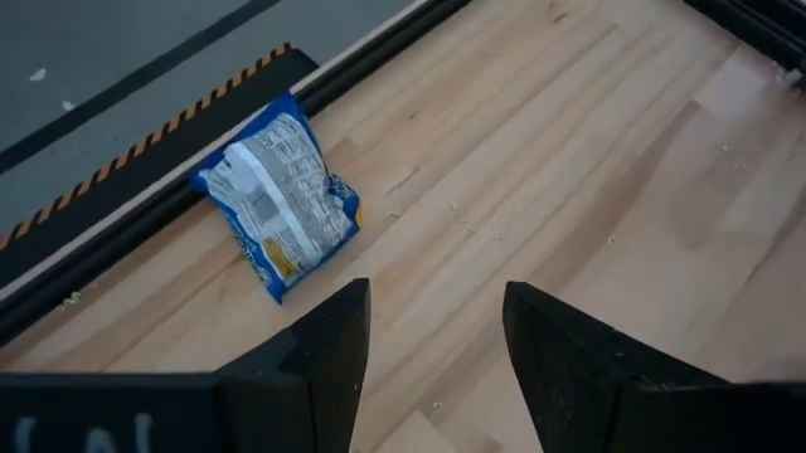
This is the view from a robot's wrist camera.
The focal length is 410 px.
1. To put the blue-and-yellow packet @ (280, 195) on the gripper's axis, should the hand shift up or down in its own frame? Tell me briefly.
Move the gripper down.
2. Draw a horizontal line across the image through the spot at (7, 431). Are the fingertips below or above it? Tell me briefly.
The fingertips appear above the spot at (7, 431) in the image.
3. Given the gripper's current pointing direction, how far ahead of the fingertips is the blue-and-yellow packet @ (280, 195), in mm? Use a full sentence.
The axial distance from the jaws to the blue-and-yellow packet @ (280, 195) is 202 millimetres.
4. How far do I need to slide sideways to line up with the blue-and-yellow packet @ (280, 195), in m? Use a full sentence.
The TCP must translate sideways to align with the blue-and-yellow packet @ (280, 195), by 0.106 metres to the left.
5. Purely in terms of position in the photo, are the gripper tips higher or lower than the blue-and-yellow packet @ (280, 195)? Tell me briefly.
In the photo, the gripper tips appear lower than the blue-and-yellow packet @ (280, 195).
